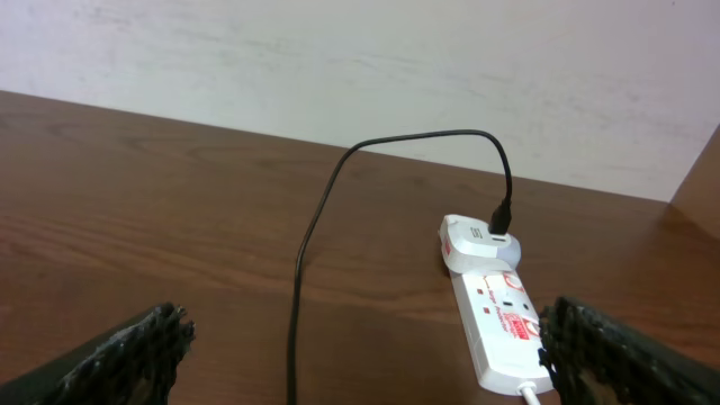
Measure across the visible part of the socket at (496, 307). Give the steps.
Real span ≈ 6.0 cm
Endpoints: (461, 317), (528, 300)
Apparent span = √((528 - 461)² + (317 - 300)²) = 69 px
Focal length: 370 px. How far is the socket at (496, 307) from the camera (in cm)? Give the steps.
Depth = focal length · real span / apparent span = 370 · 6.0 / 69 = 32.2 cm
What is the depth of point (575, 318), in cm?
8.0
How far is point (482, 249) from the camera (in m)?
0.332
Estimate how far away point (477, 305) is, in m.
0.311
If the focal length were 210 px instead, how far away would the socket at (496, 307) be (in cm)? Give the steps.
Depth = focal length · real span / apparent span = 210 · 6.0 / 69 = 18.3 cm
